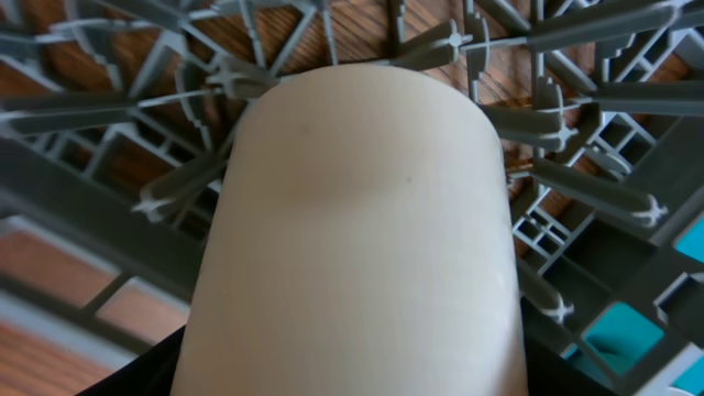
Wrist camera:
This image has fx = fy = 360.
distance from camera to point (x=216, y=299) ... 63 millimetres
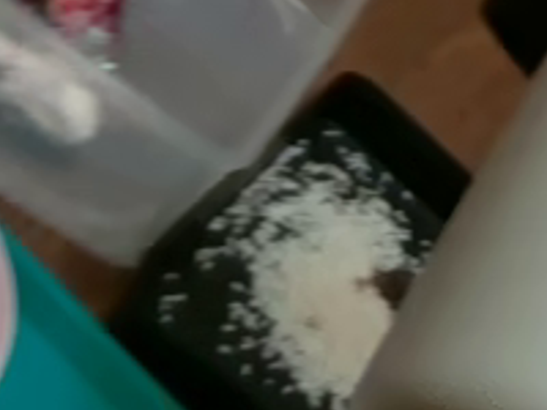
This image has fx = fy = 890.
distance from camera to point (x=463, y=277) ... 91 millimetres
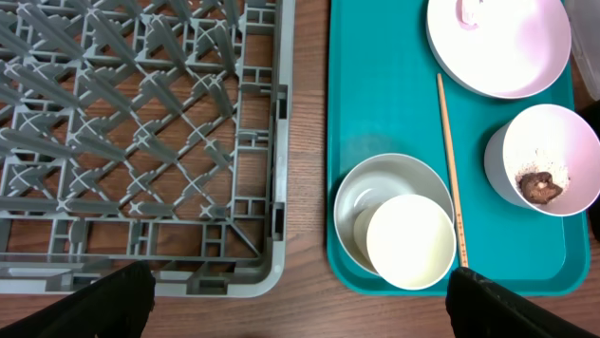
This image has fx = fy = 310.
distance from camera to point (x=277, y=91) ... 248 millimetres
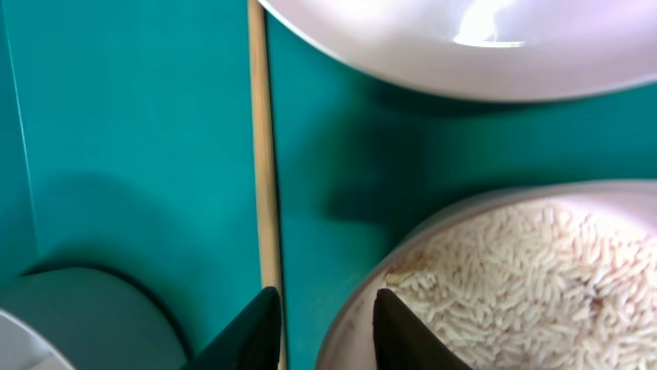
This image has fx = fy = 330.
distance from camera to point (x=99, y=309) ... 131 millimetres
